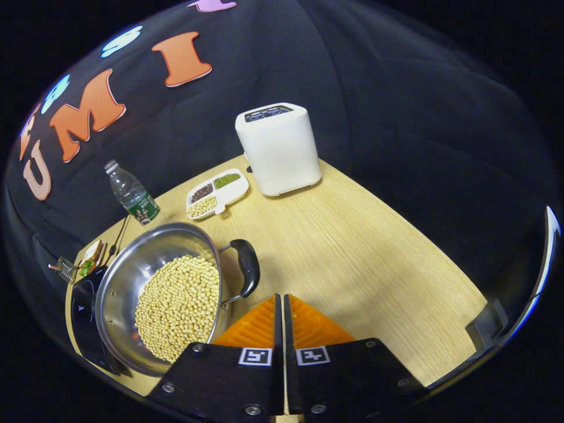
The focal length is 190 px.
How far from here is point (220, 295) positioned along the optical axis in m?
0.141

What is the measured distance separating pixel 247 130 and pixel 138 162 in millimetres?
515

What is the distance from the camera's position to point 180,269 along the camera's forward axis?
25.4 cm

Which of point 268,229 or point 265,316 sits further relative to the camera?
point 268,229

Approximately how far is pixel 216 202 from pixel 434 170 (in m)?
0.690

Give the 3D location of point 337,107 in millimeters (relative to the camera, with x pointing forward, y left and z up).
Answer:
(616, -222, 467)

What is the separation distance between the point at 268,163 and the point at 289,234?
132mm

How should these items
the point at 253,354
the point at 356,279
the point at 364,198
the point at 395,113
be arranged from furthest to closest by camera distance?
the point at 395,113 → the point at 364,198 → the point at 356,279 → the point at 253,354

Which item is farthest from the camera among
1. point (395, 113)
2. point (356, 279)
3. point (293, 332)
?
point (395, 113)

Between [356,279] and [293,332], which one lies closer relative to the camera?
[293,332]

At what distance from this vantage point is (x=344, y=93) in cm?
56.9

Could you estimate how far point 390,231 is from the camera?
0.749ft

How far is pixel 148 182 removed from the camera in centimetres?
55.9

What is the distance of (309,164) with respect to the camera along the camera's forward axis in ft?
1.008

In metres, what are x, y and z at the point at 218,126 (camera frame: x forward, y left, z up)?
(0.549, 0.213, 0.330)

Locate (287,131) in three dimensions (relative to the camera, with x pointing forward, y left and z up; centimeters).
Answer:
(26.1, -0.9, 13.8)

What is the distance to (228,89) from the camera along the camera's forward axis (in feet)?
1.564

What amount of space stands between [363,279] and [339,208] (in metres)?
0.136

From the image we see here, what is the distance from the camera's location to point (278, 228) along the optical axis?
0.291 metres

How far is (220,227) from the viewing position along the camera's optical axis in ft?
1.088

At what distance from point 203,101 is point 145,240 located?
514 millimetres

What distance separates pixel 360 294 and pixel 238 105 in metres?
0.661

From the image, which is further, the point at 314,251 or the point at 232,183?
the point at 232,183
